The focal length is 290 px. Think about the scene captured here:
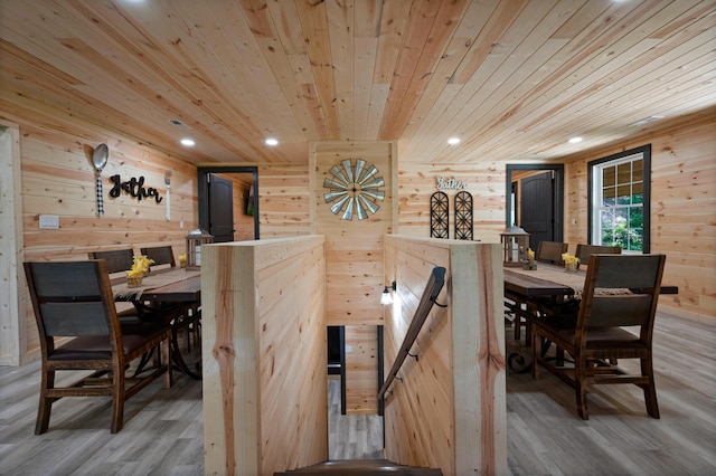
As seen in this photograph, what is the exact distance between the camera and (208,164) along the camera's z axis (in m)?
5.34

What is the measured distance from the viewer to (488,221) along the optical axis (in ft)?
18.1

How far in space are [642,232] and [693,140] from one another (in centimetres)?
129

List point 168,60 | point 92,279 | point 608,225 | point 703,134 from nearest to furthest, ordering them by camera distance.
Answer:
point 92,279 → point 168,60 → point 703,134 → point 608,225

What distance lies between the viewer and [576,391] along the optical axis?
1953mm

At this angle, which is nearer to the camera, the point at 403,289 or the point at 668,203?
the point at 403,289

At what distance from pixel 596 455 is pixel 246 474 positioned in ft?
6.10

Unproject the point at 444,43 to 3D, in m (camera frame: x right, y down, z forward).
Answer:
(0.56, -1.27, 1.89)

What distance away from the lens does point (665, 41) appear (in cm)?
194

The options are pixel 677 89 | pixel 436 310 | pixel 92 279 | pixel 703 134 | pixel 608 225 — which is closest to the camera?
pixel 436 310

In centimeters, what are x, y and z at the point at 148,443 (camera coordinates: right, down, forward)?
(-126, 123, 175)

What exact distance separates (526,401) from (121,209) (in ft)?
15.4

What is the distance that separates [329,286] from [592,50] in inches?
131

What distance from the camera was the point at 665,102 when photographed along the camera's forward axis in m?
2.96

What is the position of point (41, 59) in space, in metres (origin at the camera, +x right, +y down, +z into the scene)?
(-2.25, -1.27, 2.07)

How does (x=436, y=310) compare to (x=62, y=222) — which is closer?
(x=436, y=310)

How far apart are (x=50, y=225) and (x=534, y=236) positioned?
7222mm

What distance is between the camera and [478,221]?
553 centimetres

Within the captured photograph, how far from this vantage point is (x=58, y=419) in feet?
6.35

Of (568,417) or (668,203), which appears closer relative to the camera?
(568,417)

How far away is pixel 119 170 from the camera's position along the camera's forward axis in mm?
3607

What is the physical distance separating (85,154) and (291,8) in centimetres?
305

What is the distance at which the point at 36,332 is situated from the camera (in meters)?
2.77
